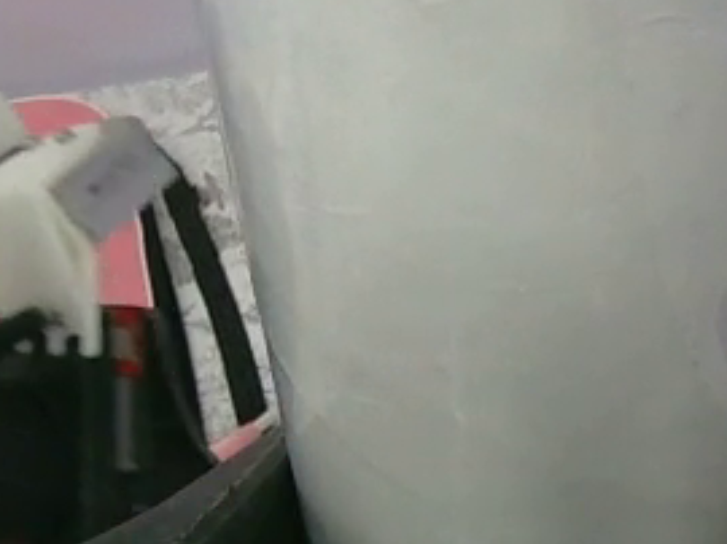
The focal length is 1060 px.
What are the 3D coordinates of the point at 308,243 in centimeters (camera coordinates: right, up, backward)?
(-0.5, 0.3, -9.9)

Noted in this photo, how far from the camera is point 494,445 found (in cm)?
9.8

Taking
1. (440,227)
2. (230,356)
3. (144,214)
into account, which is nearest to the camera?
(440,227)

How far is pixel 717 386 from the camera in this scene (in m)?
0.10

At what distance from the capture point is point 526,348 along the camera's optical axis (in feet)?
0.31

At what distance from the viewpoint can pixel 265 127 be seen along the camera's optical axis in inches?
3.87

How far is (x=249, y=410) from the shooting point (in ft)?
1.99

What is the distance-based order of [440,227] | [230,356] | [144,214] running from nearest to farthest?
[440,227] < [230,356] < [144,214]

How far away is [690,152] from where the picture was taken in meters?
0.09

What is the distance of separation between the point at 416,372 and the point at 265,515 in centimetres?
3.3

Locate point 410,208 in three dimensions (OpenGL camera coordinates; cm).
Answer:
(0.4, 0.5, -9.2)

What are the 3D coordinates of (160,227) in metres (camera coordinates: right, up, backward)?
(-0.130, 0.028, -0.730)

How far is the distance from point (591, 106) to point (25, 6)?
2.706ft

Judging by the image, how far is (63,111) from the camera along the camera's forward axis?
833 mm

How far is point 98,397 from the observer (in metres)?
0.33

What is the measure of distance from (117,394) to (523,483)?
0.25 m

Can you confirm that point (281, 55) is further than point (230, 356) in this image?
No

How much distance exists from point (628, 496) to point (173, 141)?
72.7 centimetres

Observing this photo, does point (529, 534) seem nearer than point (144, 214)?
Yes

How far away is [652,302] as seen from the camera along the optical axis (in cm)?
9.3

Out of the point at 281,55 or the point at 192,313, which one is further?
the point at 192,313

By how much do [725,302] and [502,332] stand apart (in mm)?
22
